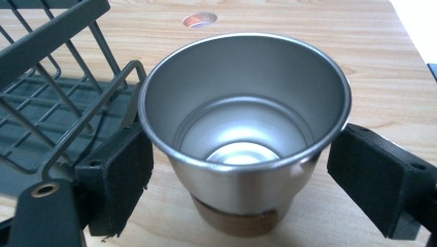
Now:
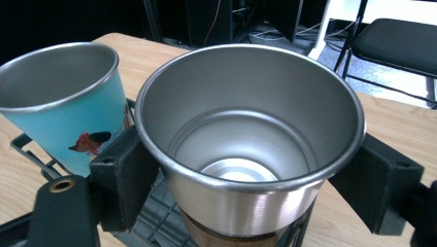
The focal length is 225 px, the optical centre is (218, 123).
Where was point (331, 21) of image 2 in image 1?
out of view
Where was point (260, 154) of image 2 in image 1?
moved
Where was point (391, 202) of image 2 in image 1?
on the gripper
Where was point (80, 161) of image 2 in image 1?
out of view
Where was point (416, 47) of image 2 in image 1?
out of view
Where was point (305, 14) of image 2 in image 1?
out of view
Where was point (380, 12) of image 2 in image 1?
out of view
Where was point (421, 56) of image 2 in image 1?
out of view
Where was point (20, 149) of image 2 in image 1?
out of view
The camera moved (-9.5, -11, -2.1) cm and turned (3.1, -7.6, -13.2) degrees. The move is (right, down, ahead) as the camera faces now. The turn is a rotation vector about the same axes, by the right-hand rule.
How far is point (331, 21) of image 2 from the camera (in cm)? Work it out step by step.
Match in image 1: out of view, so can't triangulate
Depth by eye ≈ 181.8 cm
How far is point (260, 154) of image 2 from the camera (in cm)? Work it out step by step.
Match in image 1: it moved, so can't triangulate
Depth by eye ≈ 13.3 cm
